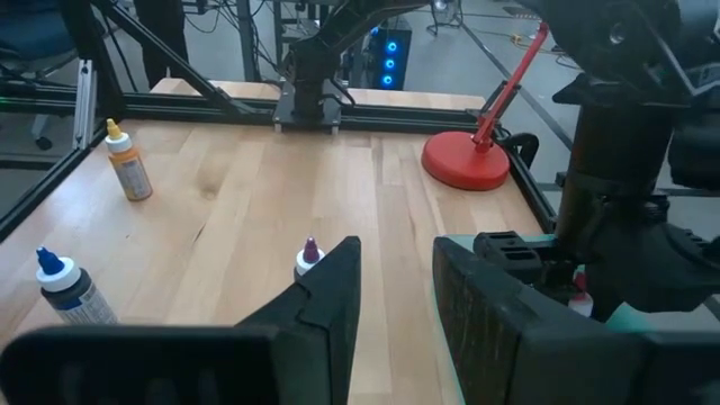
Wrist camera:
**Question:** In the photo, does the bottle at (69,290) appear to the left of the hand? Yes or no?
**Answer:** Yes

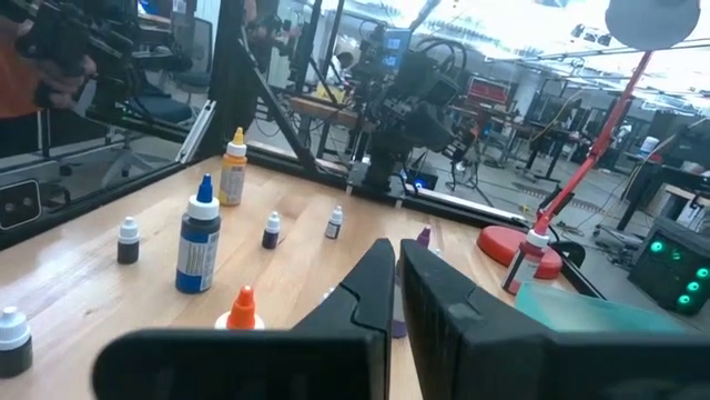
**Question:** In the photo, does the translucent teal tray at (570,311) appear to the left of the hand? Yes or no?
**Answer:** No

